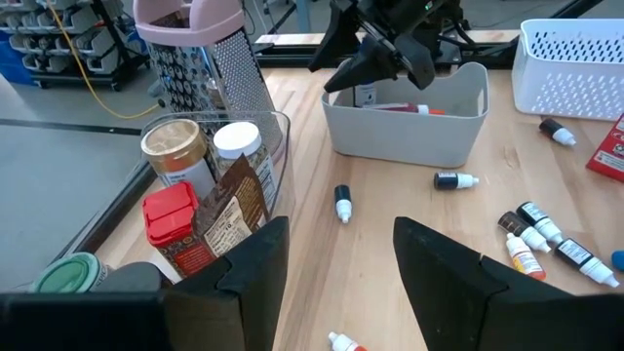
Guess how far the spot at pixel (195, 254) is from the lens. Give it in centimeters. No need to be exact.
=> 28cm
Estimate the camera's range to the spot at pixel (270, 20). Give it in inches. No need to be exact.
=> 124in
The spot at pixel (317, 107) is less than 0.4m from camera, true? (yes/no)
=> no
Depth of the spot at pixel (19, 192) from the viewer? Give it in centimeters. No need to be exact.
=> 180cm
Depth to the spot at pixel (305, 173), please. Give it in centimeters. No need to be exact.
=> 42cm
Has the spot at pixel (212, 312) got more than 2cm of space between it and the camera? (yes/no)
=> yes
